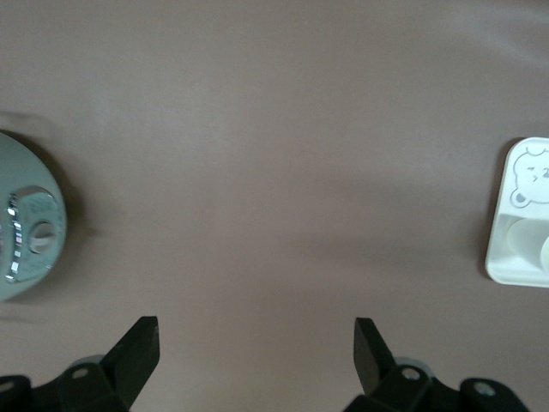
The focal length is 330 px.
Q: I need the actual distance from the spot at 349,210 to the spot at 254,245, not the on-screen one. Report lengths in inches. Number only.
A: 6.0
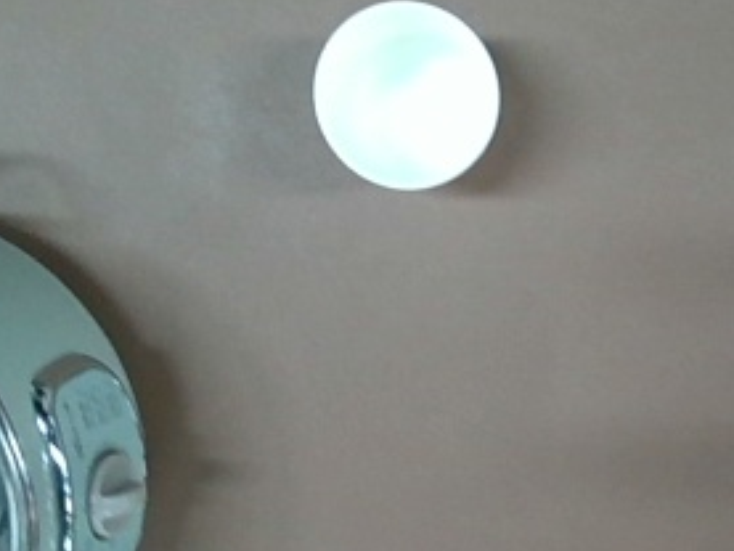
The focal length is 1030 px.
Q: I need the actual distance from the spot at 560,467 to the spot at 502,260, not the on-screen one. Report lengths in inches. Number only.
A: 4.5
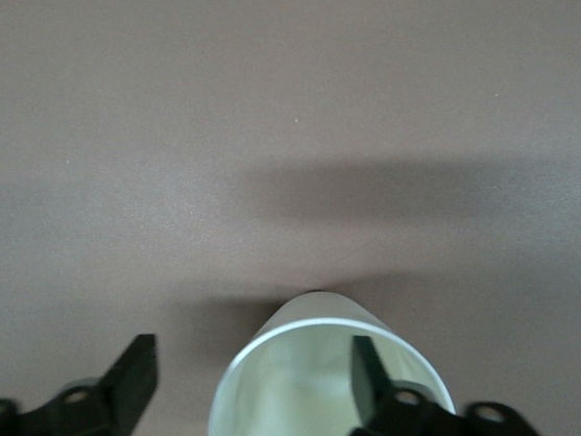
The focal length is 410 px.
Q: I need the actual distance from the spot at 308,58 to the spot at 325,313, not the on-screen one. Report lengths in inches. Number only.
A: 5.1
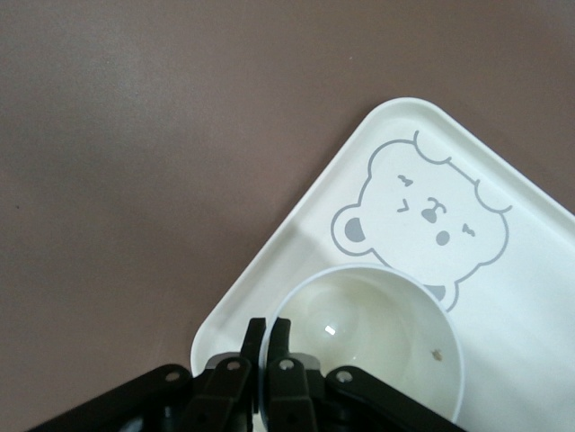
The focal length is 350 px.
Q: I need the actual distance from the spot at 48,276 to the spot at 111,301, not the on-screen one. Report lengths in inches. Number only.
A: 1.6
